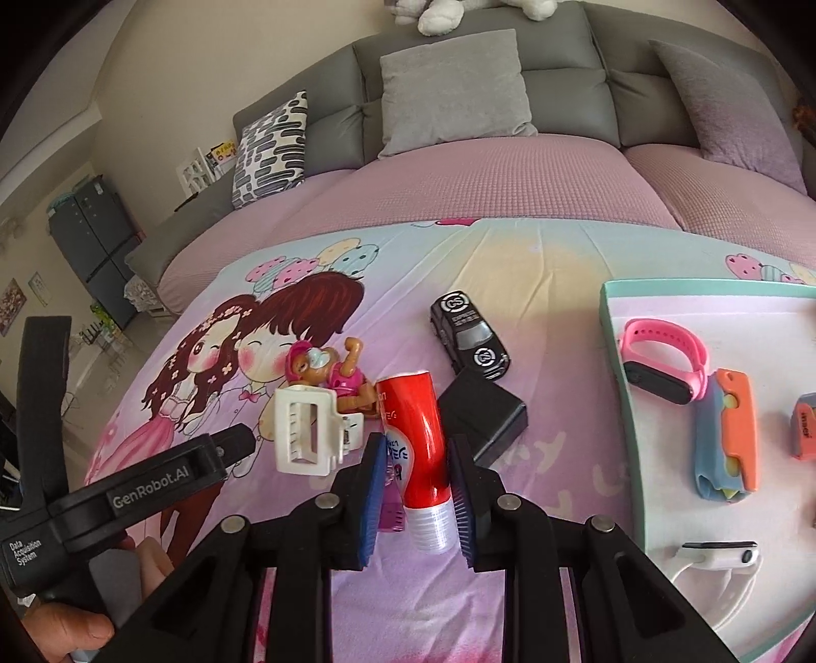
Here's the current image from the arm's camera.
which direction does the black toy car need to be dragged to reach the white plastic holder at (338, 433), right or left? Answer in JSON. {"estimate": "left"}
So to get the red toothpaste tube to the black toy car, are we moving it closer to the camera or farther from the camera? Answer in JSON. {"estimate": "farther"}
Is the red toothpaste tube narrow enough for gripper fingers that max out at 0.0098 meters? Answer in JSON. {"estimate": false}
